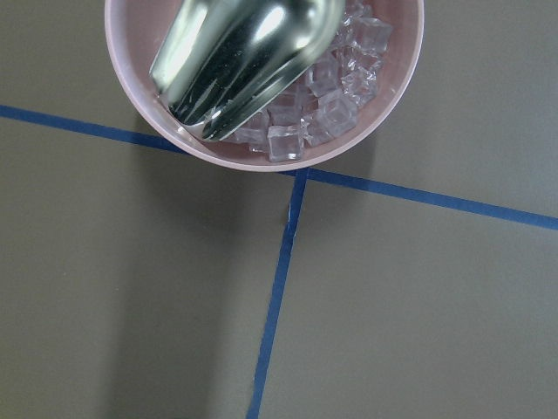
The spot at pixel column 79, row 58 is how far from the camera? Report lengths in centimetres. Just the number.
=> 34.6
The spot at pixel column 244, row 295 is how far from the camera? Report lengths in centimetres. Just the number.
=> 34.4
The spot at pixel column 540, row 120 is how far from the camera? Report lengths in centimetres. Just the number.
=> 35.3
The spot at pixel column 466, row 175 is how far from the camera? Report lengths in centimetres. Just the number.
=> 35.0
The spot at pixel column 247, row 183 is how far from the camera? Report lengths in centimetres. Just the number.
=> 34.6
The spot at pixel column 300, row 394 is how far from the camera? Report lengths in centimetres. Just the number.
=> 34.3
